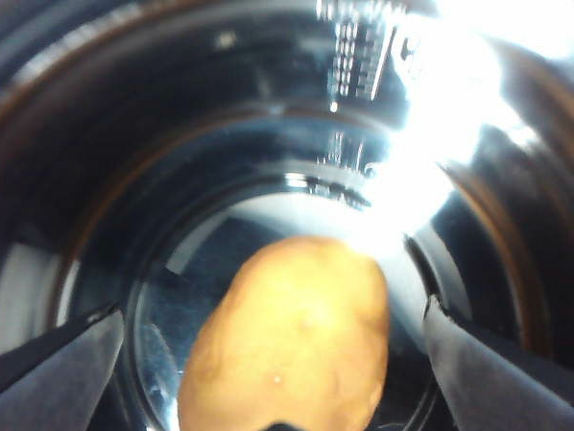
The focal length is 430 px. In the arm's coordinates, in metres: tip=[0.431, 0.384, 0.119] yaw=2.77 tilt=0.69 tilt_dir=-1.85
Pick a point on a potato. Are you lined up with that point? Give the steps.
Potato: at (291, 350)
Where the gripper would land if lowered straight down: (274, 312)
Error right in the image ≈ 0.006 m
Error up in the image ≈ -0.012 m
Image right, in the arm's axes = (cos(yaw), sin(yaw)) = (cos(2.77), sin(2.77)) = (-0.932, 0.363)
Image up, in the arm's axes = (-sin(yaw), cos(yaw)) = (-0.363, -0.932)
Move = error right × image right + error up × image up = 0.006 × (-0.932, 0.363) + (-0.012) × (-0.363, -0.932) = (-0.001, 0.013) m
New position = tip + move = (0.431, 0.384) + (-0.001, 0.013) = (0.430, 0.397) m
Distance to move = √((-0.001)² + 0.013²) = 0.013 m
Lined up (within 0.02 m)? 0.013 < 0.02, so yes
